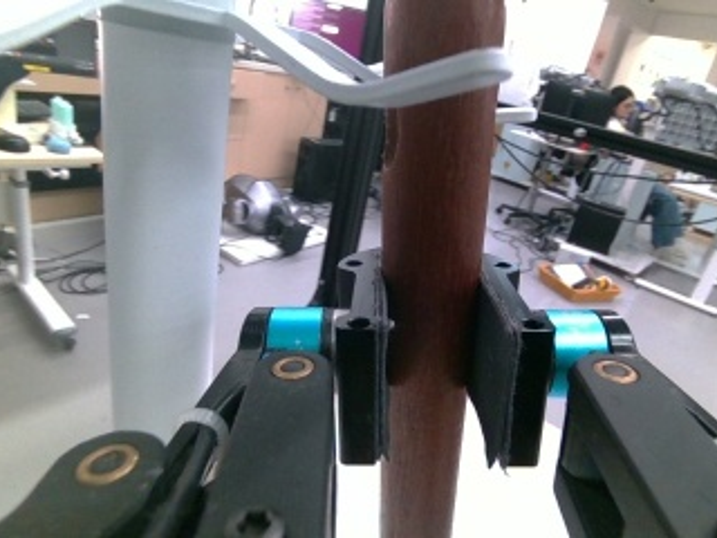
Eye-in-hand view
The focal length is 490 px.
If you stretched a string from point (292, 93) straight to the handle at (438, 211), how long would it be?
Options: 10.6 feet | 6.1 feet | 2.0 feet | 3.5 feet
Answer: 10.6 feet
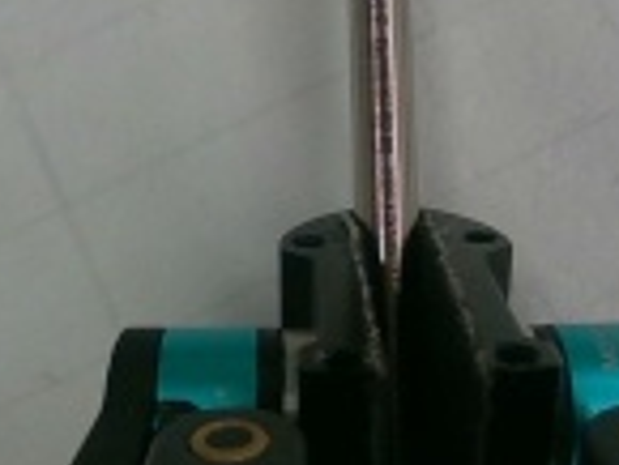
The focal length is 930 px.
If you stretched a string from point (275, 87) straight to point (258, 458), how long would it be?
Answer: 0.2 feet
